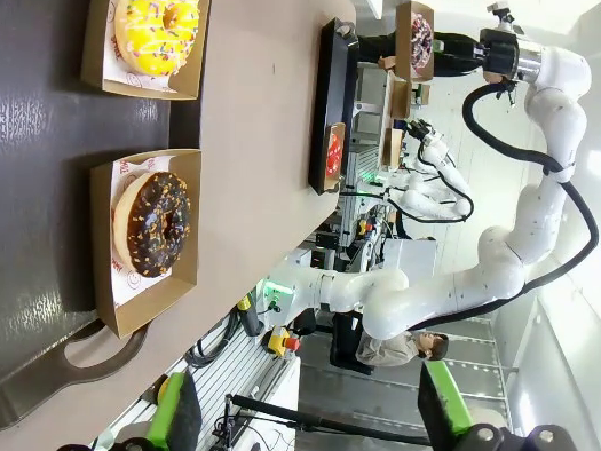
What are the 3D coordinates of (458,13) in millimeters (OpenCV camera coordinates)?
(1497, -2067, 3451)

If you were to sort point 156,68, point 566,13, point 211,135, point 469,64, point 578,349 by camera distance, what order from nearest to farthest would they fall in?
point 156,68 < point 211,135 < point 469,64 < point 578,349 < point 566,13

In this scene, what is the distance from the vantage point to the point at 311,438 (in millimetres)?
3292

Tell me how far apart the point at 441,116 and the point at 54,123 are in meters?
4.18

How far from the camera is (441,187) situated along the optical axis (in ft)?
8.57

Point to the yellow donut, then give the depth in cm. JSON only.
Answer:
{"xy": [157, 6], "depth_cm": 27.4}

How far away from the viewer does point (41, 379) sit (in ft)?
0.82

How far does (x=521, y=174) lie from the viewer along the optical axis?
149.69 inches

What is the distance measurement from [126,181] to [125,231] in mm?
42

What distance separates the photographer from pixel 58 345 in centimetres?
28.0

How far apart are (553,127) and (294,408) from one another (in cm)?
128.8

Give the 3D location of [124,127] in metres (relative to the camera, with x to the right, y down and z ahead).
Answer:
(-0.150, -0.083, 0.325)

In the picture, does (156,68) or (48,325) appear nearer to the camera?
(48,325)

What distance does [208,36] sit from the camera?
0.43 metres

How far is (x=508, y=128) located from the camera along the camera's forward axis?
13.186 feet

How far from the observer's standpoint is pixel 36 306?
25.6 cm

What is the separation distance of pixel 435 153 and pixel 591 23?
87.21 inches

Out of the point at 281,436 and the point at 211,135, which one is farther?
the point at 281,436
